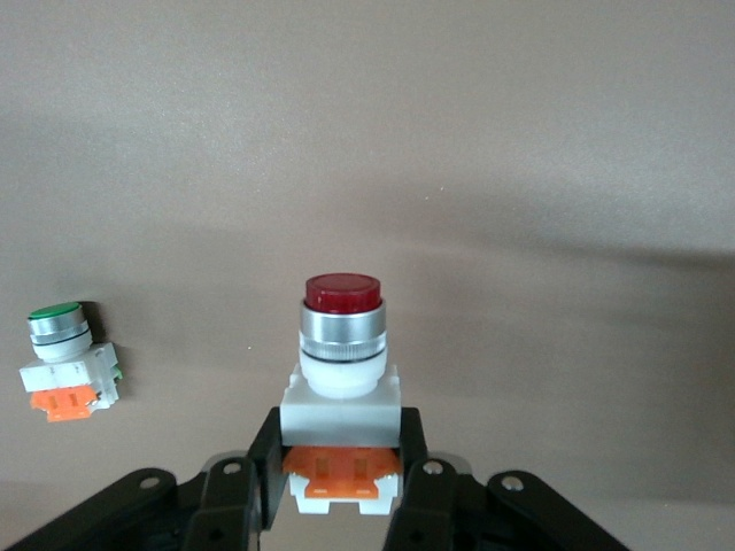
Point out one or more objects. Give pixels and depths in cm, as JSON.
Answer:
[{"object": "similar green-capped button", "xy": [68, 361], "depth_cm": 24.3}]

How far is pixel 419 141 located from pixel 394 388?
14.9 cm

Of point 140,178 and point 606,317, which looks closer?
point 140,178

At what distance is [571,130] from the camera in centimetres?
24.2

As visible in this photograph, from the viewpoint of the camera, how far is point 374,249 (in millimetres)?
257

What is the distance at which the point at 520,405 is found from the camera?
28.3 cm

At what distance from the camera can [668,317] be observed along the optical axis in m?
0.27

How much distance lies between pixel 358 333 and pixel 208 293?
0.16 m

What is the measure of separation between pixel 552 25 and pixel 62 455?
1.273 ft

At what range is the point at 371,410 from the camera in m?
0.14

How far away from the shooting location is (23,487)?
0.956ft

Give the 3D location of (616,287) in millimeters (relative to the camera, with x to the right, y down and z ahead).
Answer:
(147, 4, 265)

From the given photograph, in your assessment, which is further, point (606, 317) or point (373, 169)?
point (606, 317)

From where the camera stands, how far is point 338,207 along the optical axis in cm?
25.1

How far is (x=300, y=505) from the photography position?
0.472 feet

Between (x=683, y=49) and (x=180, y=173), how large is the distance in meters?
0.28

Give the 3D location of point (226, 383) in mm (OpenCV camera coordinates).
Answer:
(-89, 64, 276)
